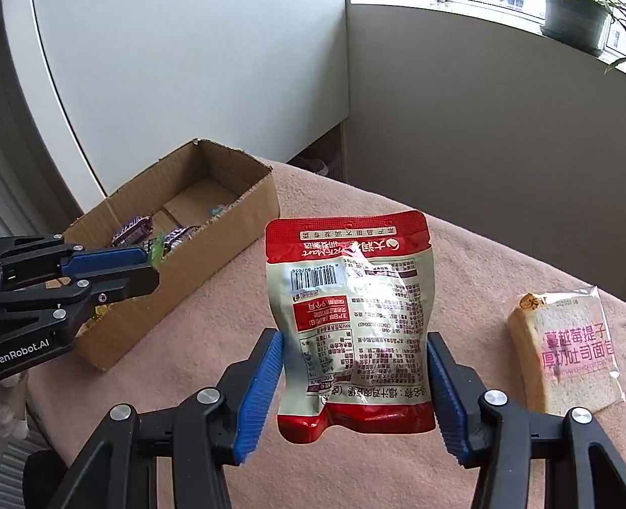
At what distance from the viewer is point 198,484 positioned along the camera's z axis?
48mm

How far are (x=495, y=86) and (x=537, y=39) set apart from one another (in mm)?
152

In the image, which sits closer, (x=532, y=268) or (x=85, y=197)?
(x=532, y=268)

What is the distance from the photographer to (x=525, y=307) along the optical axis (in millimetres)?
199

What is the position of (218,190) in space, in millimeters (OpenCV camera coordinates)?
(-125, -84, 390)

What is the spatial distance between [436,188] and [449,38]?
40.4 cm

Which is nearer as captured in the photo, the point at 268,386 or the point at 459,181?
the point at 268,386

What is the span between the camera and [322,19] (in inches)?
20.89

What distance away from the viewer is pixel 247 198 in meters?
0.28

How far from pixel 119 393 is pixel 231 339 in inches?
5.00

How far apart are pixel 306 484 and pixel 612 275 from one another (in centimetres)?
90.4

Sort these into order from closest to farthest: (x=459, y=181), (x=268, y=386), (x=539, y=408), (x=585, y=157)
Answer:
(x=268, y=386) < (x=539, y=408) < (x=585, y=157) < (x=459, y=181)

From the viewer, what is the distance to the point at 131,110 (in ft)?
1.09

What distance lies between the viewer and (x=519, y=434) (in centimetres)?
5.3

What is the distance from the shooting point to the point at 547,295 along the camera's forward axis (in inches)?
7.72

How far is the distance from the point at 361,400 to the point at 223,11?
52.8cm

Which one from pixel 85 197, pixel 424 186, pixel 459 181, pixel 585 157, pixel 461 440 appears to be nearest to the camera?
pixel 461 440

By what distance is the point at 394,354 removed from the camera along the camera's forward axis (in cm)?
10.5

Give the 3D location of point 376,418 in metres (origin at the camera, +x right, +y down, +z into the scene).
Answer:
(0.020, 0.056, 0.094)

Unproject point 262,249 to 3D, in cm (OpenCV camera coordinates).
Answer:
(-5.2, -0.5, 32.0)

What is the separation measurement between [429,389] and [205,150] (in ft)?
1.28

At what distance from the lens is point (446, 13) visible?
1.483 ft
